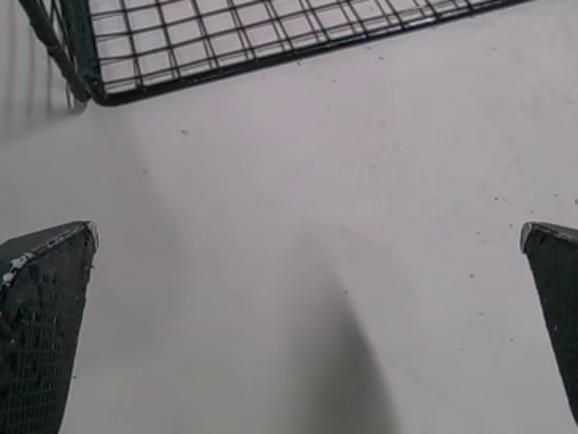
Query: How much farther away does the point at 553,185 sit than the point at 531,232 (centimetres)? Leave out the unit.
Result: 6.6
Query: Which is closer to where the photo was taken from, the point at 318,137 or the point at 319,333?
Result: point at 319,333
Query: Find the distance between the point at 172,280 and the camera. Use centimetres. Leave out the unit.
Result: 15.9
Query: How far is it from the point at 272,204 over to the point at 553,185 (centimetres)? Leave out the unit.
Result: 7.5
Query: What is the distance between the camera and the point at 332,404 (centimetres)? Leave out the unit.
Result: 14.0
Query: distance from the point at 319,333 to the point at 332,404 (centimetres)? Leave out the unit.
Result: 1.7
Query: Say whether the point at 272,204 is located less than 10 centimeters from the camera that shot this.
Result: Nope.
